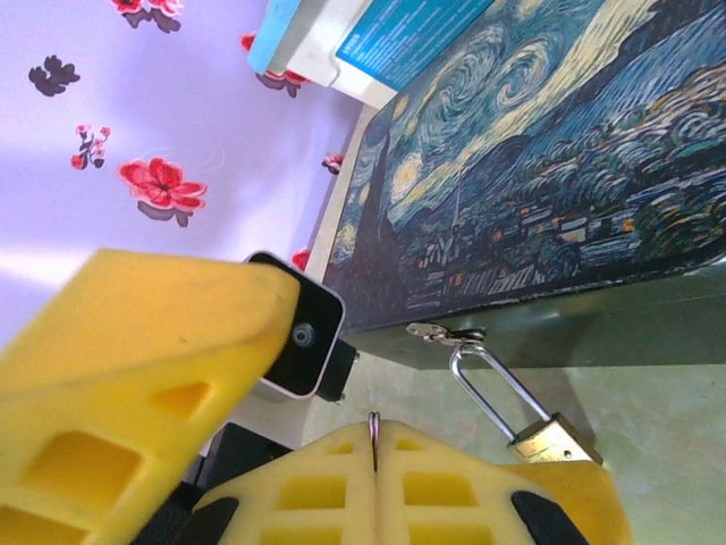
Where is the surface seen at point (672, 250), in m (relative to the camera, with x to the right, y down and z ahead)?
(0.073, -0.005, 0.104)

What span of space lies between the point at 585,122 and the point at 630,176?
0.032 metres

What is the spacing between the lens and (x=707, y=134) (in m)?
0.106

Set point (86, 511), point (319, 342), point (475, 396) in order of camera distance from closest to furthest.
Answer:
point (86, 511) < point (319, 342) < point (475, 396)

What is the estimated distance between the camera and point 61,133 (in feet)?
1.937

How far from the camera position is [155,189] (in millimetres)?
638

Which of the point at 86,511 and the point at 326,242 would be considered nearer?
the point at 86,511

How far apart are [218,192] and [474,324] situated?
1.921 ft

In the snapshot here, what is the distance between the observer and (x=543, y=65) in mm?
174

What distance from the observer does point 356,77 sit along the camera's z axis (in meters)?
0.421

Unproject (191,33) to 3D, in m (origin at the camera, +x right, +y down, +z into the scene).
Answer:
(-0.265, -0.363, 0.662)

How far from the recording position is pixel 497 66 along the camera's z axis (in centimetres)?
20.6

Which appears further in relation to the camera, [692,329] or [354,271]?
[354,271]

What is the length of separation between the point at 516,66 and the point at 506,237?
8.6 cm

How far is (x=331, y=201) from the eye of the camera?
2.138 ft

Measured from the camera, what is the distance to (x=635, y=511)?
0.551 ft

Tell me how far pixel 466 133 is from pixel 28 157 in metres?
0.618

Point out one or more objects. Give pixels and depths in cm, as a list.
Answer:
- painted box [546, 170]: 15.2 cm
- padlock [548, 441]: 18.5 cm
- thin dark metal key [373, 436]: 8.3 cm
